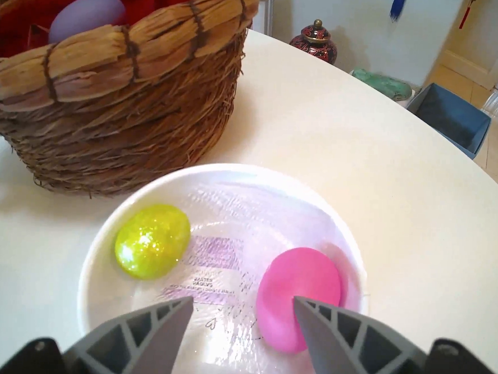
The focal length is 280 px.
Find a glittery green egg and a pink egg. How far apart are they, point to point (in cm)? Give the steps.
Glittery green egg: at (152, 247), depth ≈ 13.7 cm
Pink egg: at (302, 280), depth ≈ 13.0 cm
Difference in the image plane ≈ 7.5 cm
Depth difference = 13.7 - 13.0 = 0.7 cm
Total distance = sqrt(difference in the image plane^2 + depth difference^2) = sqrt(7.5^2 + 0.7^2) = 7.5 cm
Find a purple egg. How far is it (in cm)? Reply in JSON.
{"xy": [86, 16], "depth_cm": 13.9}
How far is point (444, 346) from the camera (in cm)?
6.5
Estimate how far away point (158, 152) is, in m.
0.188
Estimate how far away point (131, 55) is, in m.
0.122
